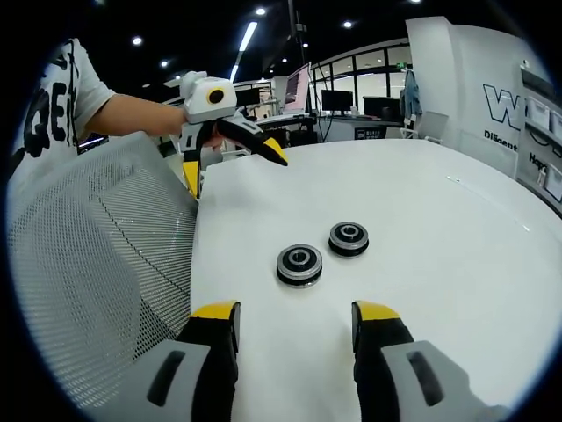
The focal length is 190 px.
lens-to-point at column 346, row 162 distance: 18.3 inches
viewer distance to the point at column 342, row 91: 82.4 inches
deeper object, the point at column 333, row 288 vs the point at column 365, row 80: The point at column 365, row 80
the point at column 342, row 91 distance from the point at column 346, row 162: 92.1 inches
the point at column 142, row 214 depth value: 7.0 inches
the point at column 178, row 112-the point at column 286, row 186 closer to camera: The point at column 178, row 112
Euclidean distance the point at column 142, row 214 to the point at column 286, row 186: 10.0 inches
